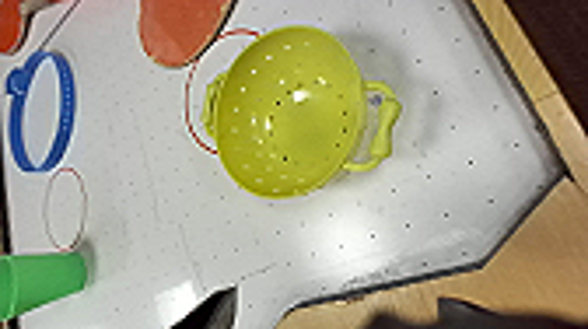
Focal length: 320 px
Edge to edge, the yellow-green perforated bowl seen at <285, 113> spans 11.9 cm.
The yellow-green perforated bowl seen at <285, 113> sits 26.6 cm from the camera.
